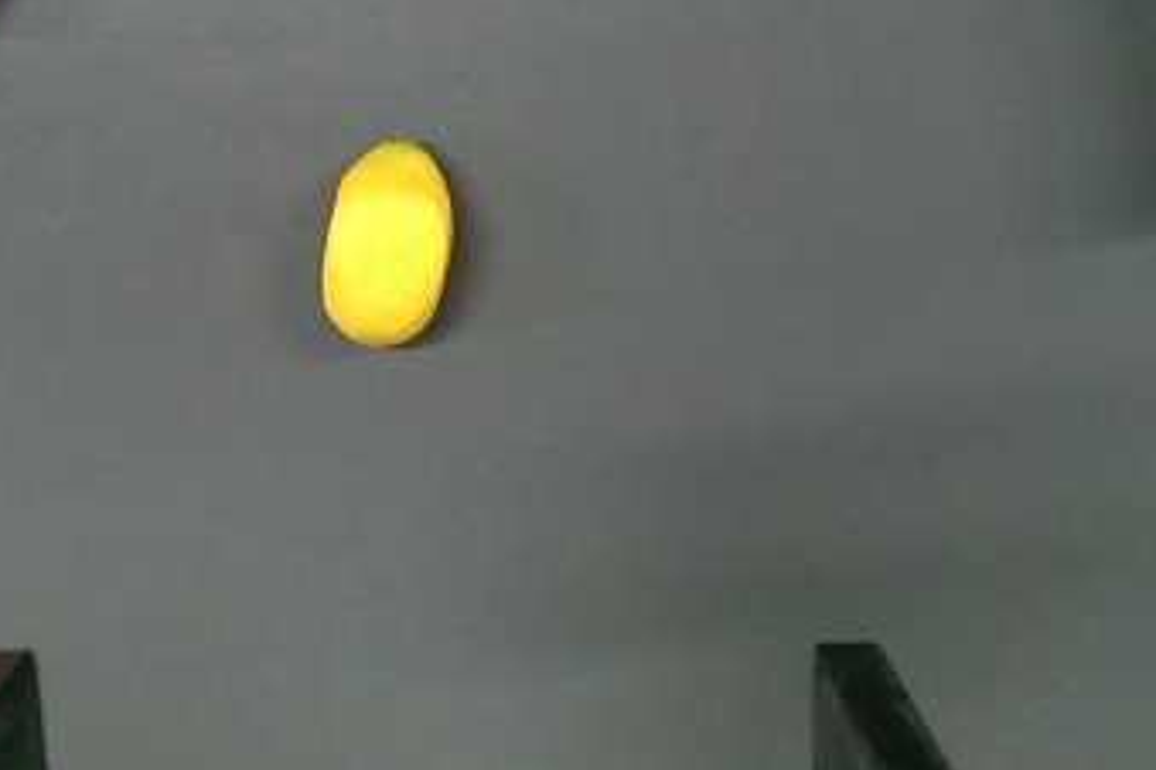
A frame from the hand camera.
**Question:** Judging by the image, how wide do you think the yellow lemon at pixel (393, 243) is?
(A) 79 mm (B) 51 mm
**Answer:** (B) 51 mm

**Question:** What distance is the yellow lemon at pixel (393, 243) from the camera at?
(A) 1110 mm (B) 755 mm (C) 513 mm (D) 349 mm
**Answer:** (C) 513 mm

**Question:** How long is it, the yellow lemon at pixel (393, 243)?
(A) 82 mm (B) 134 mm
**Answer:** (A) 82 mm

